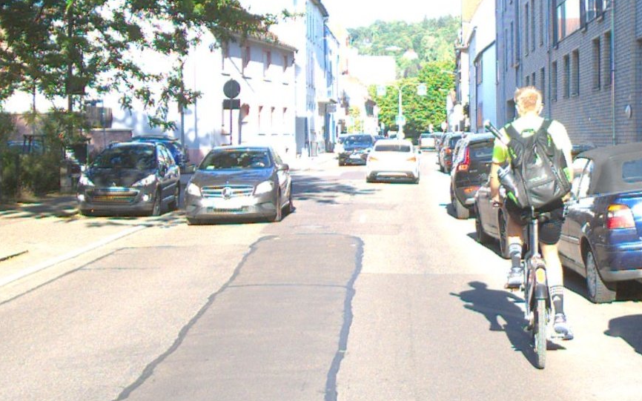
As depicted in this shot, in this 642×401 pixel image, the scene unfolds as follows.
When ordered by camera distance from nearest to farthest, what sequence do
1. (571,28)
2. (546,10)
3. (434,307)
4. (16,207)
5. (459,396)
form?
(459,396)
(434,307)
(16,207)
(571,28)
(546,10)

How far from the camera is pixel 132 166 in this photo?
26133 millimetres

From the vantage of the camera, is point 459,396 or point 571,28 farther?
point 571,28

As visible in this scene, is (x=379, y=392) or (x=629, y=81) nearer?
(x=379, y=392)

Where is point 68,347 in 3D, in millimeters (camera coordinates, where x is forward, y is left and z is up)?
(9637, 1978, -1094)

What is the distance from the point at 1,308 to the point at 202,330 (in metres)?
3.10

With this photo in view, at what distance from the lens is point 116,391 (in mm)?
7821

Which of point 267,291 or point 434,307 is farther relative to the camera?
point 267,291

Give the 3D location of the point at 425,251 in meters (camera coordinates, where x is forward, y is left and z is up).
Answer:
(16.45, -1.44, -0.67)

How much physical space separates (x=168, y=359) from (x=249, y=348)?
60 cm

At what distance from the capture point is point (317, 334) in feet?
31.4

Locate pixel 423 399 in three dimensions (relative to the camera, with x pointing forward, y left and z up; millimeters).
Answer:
(7270, -623, -1149)

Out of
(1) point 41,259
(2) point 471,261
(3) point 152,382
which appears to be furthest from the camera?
(1) point 41,259

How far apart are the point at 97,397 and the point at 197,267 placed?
24.3ft

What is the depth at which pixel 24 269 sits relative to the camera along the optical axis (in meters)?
16.1

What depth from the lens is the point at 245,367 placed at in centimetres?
832

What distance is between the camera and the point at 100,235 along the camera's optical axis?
68.2ft

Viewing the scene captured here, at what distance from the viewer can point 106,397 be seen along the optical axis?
760 cm

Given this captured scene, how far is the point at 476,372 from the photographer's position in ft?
26.1

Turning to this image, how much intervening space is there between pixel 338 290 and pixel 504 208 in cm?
386

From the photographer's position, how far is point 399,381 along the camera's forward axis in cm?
783

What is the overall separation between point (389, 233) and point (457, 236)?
118 centimetres

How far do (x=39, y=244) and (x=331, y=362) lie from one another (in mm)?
11592
